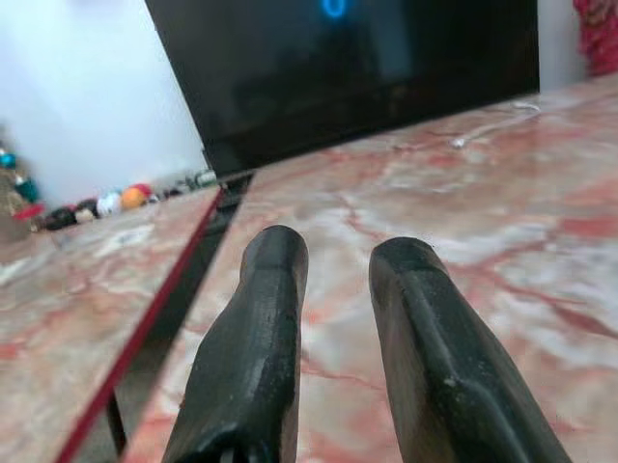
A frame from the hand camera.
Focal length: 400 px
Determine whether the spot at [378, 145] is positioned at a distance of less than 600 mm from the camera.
no
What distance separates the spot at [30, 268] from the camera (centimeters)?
72.9
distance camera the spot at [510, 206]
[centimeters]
49.5
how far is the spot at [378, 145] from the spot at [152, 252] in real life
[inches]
21.0
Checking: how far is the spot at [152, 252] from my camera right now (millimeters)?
666
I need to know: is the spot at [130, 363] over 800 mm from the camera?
no
